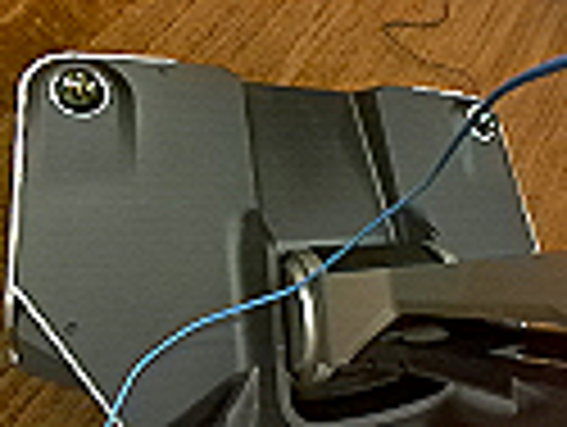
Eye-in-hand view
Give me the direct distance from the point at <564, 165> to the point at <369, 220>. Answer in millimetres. 866 millimetres
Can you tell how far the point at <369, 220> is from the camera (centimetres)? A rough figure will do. 54 centimetres
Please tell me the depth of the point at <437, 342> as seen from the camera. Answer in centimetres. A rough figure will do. 31 centimetres
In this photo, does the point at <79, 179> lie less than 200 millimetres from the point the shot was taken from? nope
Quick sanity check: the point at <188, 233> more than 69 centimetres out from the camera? nope
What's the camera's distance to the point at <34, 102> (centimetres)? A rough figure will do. 42 centimetres
